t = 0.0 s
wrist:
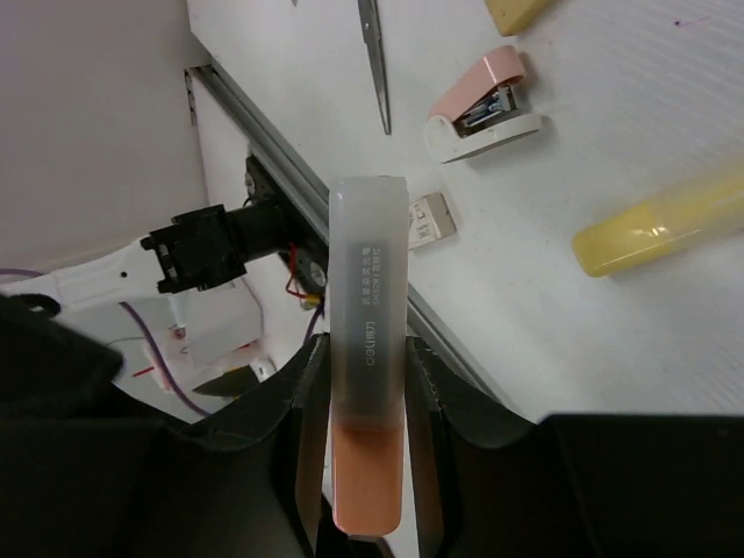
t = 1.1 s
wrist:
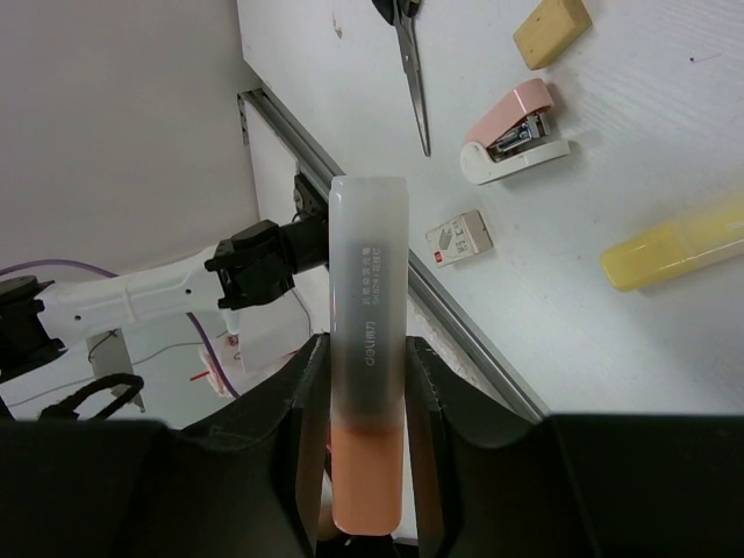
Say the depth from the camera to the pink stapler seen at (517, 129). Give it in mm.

about 242 mm

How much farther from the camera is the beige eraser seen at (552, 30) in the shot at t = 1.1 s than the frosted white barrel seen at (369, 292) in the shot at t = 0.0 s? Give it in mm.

81 mm

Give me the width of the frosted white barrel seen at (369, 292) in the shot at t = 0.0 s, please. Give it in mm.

about 23 mm

